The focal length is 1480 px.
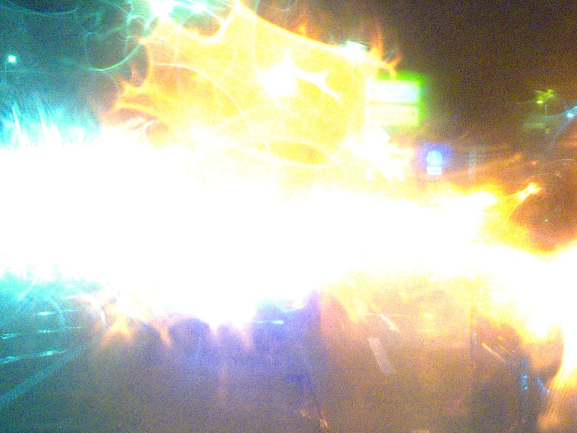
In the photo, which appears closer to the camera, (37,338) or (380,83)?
(37,338)

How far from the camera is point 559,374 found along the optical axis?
26.5 ft

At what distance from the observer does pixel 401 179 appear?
61878 mm

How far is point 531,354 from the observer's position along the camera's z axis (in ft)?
26.7

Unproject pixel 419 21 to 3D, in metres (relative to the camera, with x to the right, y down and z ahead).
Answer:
(5.43, -8.02, 61.39)

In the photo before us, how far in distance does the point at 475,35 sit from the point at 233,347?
48479 mm

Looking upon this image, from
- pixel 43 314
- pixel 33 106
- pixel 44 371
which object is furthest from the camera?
pixel 33 106

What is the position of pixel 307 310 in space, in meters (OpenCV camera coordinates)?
(0.19, 0.91, 14.46)

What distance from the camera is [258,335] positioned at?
14391 millimetres

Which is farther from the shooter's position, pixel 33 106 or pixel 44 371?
pixel 33 106

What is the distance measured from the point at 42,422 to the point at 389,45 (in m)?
52.9

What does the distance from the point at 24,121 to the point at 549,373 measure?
70297mm

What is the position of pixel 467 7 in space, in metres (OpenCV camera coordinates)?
(7.38, -8.59, 61.24)

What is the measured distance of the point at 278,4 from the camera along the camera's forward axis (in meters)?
61.4

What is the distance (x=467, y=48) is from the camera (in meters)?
61.4

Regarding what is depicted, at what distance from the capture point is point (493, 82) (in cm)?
6141

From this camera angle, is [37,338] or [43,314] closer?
[37,338]

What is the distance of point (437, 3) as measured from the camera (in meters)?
61.3

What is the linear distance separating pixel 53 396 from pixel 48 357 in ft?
8.61

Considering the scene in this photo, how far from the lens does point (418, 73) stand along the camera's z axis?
61.7 metres

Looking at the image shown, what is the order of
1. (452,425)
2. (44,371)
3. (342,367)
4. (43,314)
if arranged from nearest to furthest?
(452,425) < (44,371) < (342,367) < (43,314)

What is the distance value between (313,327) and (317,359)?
1.00ft

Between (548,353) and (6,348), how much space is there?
7.31m
